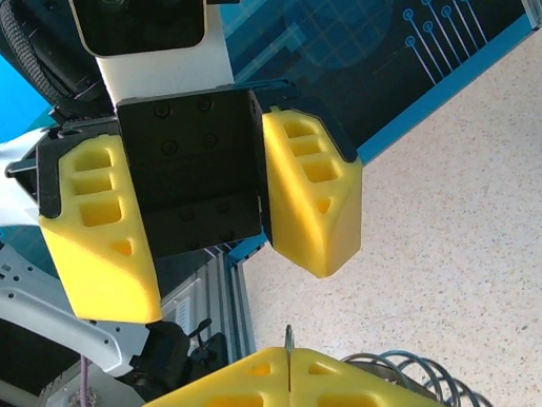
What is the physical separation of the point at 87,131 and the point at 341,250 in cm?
9.9

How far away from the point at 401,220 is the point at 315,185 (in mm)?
469

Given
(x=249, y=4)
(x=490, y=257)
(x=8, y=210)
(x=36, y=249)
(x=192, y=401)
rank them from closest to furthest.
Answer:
(x=192, y=401)
(x=8, y=210)
(x=490, y=257)
(x=249, y=4)
(x=36, y=249)

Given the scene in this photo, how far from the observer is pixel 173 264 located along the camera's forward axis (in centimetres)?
84.3

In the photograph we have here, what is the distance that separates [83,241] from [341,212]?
2.77 inches

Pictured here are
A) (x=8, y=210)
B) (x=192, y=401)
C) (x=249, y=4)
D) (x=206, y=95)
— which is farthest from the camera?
(x=249, y=4)

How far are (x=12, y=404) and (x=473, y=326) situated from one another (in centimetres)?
195.9

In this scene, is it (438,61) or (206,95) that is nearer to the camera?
(206,95)

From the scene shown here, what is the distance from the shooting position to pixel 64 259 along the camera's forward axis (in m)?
0.112

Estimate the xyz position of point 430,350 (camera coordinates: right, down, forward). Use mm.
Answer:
(164, 150, 410)

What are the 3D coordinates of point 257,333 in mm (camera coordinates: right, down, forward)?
(-20, 192, 605)

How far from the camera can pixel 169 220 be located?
0.177 m

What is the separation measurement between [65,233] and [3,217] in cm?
24.7

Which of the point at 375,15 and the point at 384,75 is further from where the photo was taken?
the point at 384,75

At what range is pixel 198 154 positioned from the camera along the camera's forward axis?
17.0 cm

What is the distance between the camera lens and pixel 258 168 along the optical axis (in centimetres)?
17.7

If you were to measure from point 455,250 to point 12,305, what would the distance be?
48.5cm

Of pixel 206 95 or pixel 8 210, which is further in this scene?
pixel 8 210

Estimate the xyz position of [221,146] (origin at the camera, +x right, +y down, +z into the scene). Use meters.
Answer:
(-0.020, -0.024, 0.172)

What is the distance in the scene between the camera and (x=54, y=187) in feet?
0.394

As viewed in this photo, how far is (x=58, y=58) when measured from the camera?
0.699 feet

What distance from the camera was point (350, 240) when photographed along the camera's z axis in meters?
0.128

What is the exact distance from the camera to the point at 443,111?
666 mm
